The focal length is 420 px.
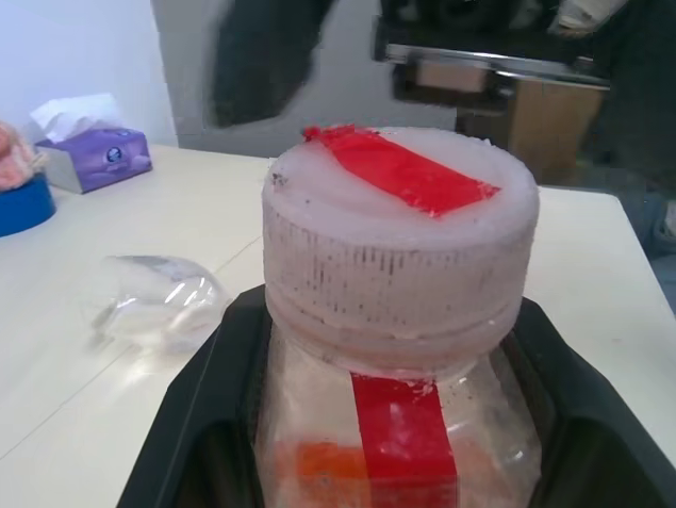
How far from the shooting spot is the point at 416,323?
0.057 metres

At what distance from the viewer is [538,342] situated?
0.065m

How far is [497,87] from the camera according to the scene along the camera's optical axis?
11.5 centimetres

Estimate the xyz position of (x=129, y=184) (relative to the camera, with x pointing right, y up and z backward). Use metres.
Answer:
(-0.306, 0.102, -0.613)

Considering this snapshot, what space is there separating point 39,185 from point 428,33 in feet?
1.814

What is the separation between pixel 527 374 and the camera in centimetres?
6.3

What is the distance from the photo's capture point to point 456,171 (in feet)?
0.216

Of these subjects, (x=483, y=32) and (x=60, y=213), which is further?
(x=60, y=213)

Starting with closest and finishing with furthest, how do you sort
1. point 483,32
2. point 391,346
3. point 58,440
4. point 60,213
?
point 391,346, point 483,32, point 58,440, point 60,213

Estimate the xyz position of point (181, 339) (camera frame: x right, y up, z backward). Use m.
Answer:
(-0.110, -0.060, -0.294)

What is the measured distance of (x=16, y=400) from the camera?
271mm

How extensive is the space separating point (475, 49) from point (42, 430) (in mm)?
305

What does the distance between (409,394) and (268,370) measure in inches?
0.86

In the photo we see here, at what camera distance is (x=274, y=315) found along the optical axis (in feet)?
0.220

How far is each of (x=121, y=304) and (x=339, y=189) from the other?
28.2cm

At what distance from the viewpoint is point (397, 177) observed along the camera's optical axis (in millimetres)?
64

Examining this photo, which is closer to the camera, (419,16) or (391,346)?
(391,346)
